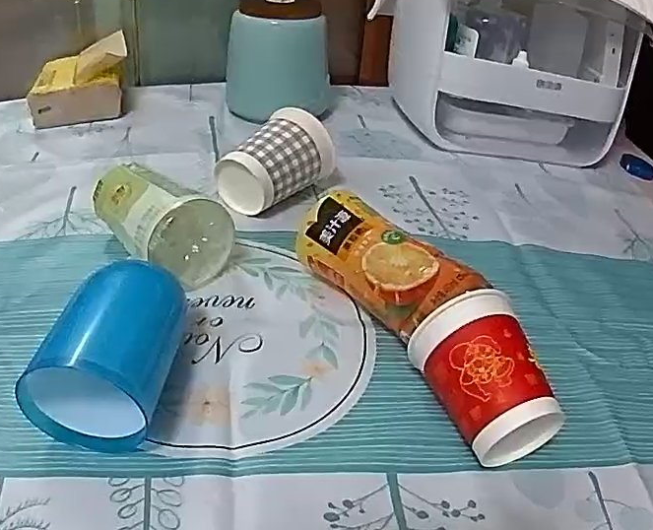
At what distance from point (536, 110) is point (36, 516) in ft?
1.940

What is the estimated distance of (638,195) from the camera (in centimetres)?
66.8

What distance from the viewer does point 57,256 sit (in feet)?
1.405

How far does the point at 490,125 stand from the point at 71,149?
441 millimetres

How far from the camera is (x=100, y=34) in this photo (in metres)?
0.737

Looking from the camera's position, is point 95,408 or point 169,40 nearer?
point 95,408

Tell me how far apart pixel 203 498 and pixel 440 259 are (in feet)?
0.641

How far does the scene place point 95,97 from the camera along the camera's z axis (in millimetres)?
627

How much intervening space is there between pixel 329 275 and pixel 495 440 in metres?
0.162

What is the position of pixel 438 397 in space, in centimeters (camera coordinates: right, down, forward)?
(6.4, 7.2, 33.1)

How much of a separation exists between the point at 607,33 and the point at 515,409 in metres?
0.502

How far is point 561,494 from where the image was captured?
30.7 cm

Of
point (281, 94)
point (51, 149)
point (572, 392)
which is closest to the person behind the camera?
point (572, 392)

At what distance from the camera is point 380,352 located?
1.248 ft

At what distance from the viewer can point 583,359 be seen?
0.405m

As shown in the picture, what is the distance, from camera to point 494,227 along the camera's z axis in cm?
53.0

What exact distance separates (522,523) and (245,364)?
0.183 m

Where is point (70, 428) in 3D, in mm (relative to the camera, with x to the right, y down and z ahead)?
(-137, 83, 295)

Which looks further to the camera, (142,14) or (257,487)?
(142,14)

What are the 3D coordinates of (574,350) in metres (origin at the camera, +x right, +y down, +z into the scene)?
(0.179, 0.051, 0.410)

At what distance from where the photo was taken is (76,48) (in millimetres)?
739

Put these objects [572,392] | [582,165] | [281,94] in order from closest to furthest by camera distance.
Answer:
[572,392] < [281,94] < [582,165]

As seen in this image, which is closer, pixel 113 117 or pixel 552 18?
pixel 552 18
